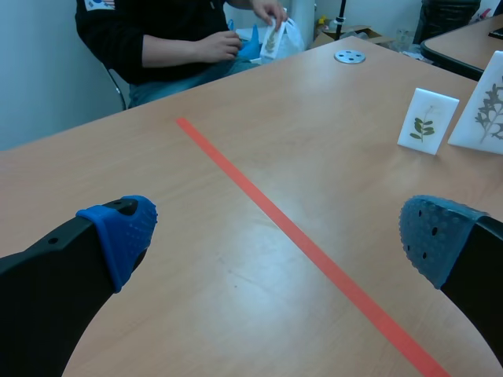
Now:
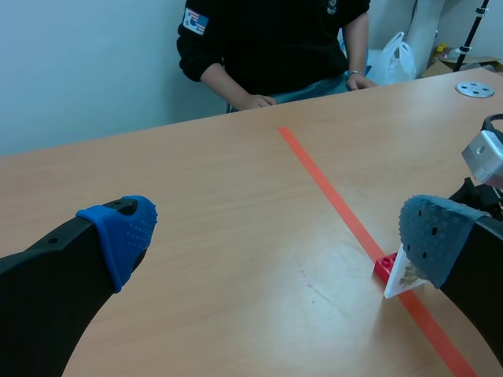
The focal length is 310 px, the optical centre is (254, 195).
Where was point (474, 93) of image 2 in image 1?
[349, 59]
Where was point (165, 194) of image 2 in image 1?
[60, 212]
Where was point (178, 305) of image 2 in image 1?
[96, 328]
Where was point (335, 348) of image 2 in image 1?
[264, 324]
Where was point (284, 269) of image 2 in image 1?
[202, 261]
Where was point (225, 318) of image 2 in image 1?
[150, 327]
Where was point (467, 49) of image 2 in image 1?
[342, 20]
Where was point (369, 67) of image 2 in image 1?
[261, 44]
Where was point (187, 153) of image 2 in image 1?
[79, 162]
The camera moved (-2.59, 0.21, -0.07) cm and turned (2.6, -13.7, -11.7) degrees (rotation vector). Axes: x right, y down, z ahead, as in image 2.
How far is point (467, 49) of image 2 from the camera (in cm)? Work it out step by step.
In image 1: (342, 20)
Lens distortion: small
Without the rotation = (342, 20) rotated by (-2.6, 13.7, 11.7) degrees = (463, 50)
Shift in x = 463 − 467 = -4 px, too small to triangulate
Depth by eye ≈ 165.3 cm
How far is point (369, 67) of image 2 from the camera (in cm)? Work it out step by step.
In image 1: (261, 44)
Lens distortion: small
Without the rotation = (261, 44) rotated by (-2.6, 13.7, 11.7) degrees = (366, 67)
Shift in x = 366 − 369 = -3 px, too small to triangulate
Depth by eye ≈ 219.5 cm
